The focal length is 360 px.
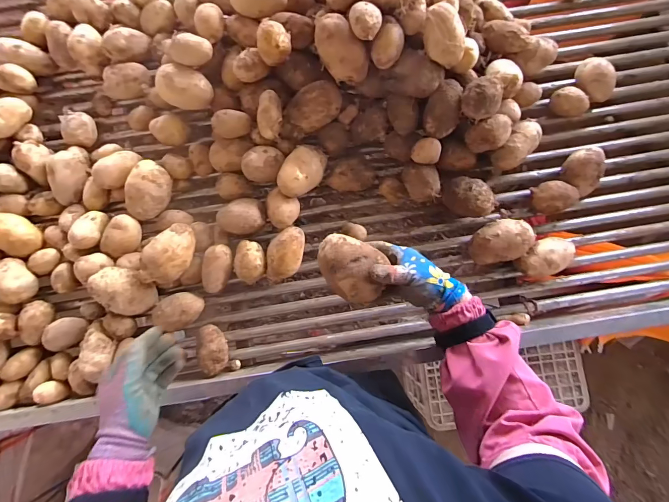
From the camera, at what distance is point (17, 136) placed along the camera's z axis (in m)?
0.630

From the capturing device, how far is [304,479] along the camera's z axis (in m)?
0.284

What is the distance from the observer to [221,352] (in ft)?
1.923

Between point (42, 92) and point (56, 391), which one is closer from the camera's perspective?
point (56, 391)

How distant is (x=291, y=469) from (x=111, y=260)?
1.601ft

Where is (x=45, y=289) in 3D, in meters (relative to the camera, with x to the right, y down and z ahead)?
(-0.505, 0.066, 0.620)

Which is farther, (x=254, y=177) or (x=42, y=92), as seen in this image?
(x=42, y=92)

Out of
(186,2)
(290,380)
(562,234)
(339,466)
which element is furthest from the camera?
(562,234)

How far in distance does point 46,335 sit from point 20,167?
292mm

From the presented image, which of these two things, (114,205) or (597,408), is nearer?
(114,205)

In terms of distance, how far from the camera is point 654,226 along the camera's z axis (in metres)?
0.673

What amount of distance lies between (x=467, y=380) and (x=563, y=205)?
37.1cm

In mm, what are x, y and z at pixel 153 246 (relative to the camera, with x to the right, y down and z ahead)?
(-278, -7, 548)

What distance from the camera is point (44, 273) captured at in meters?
0.619

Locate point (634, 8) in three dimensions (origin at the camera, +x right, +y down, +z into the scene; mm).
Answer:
(602, -487, 714)

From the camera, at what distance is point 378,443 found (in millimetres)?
308

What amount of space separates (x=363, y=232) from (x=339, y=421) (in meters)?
0.349

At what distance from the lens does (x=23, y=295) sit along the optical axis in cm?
59.2

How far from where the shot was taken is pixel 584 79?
0.658m

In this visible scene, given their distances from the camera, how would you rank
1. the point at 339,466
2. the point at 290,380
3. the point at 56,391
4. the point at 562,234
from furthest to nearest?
1. the point at 562,234
2. the point at 56,391
3. the point at 290,380
4. the point at 339,466

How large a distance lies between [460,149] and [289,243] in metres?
0.336

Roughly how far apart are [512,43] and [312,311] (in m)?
1.123

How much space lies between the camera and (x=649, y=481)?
1.466 metres
